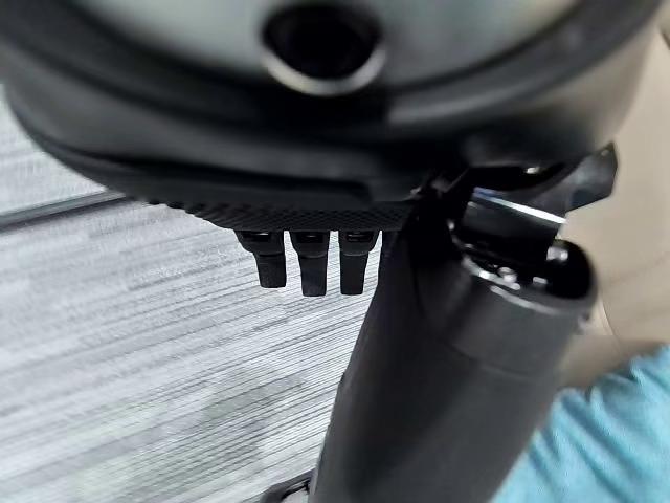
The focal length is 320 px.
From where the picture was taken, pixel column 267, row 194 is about 6.6cm away.
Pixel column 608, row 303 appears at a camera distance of 43.8cm.
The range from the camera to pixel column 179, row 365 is 55.9cm.
